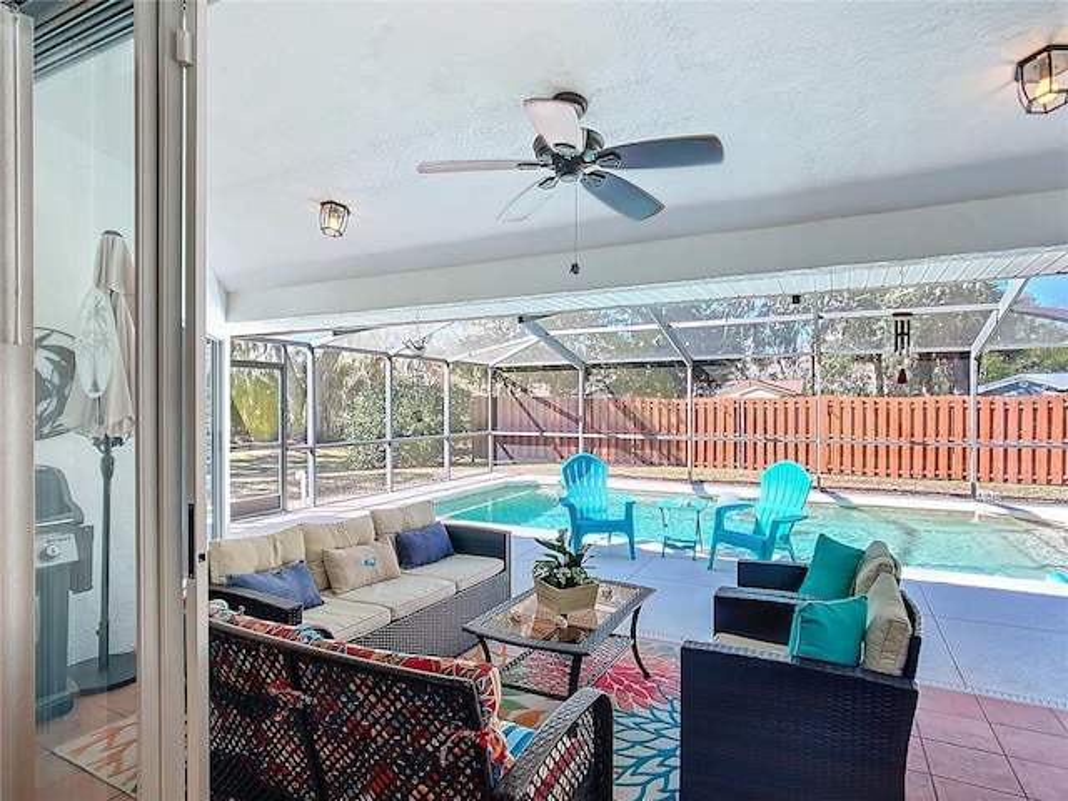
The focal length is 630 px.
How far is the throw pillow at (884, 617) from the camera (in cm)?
204.7
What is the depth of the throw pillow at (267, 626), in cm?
185.4
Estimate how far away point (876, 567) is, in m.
2.625
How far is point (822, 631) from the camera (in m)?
2.170
